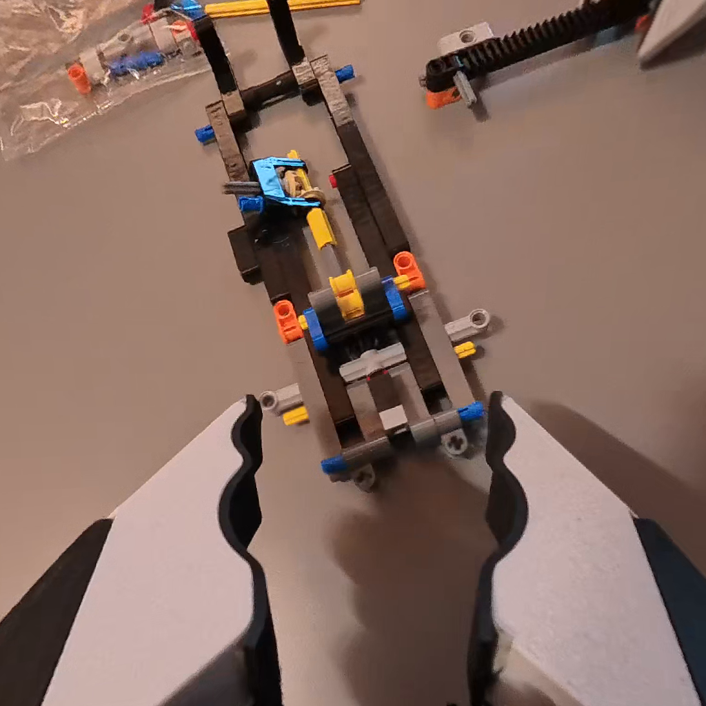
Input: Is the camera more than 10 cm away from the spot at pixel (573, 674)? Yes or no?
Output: No.
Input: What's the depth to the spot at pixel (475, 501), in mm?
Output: Around 170 mm.
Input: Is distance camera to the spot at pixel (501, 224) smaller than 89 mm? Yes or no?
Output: No.
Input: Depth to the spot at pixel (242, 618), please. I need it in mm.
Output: Around 67 mm.
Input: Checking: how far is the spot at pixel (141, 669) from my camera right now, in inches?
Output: Around 2.4 in.
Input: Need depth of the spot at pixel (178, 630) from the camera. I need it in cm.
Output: Around 6.6 cm.
